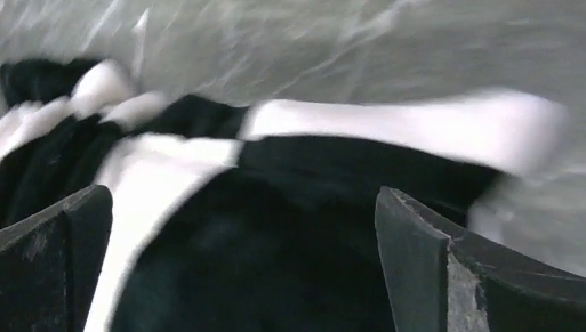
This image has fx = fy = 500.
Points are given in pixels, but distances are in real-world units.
Going straight from the point at column 191, row 17 to the point at column 484, row 249 covers 42.2 cm.
In this image, the depth of the point at column 285, row 160 is roughly 22.3 cm.
The camera depth at the point at column 566, row 116 is 39.4 cm.
Taking depth into account, the point at column 145, row 181 and the point at column 285, row 160 are 6.9 cm apart.
In camera coordinates, the point at column 191, row 17 has a depth of 46.4 cm.
Of the two, the point at column 430, row 30 and the point at column 145, row 181, the one nearest the camera is the point at column 145, row 181.
